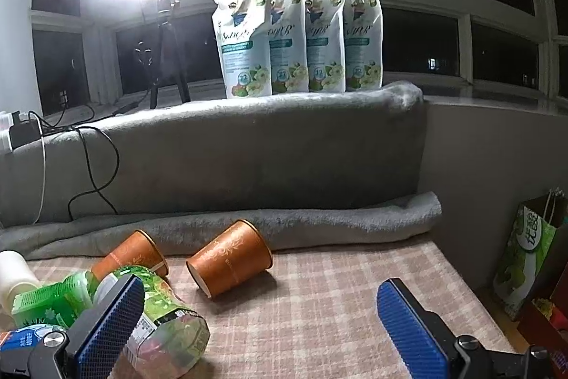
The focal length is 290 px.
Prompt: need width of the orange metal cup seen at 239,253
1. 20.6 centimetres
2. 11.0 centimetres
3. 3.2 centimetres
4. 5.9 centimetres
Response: 4

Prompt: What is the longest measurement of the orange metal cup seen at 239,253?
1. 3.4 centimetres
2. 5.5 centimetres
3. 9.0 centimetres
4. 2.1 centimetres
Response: 3

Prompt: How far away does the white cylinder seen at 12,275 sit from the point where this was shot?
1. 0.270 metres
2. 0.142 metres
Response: 1

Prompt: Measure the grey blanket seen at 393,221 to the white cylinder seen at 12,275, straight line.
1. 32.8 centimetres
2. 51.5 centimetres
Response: 2

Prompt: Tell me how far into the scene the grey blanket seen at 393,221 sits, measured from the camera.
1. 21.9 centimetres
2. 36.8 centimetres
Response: 2

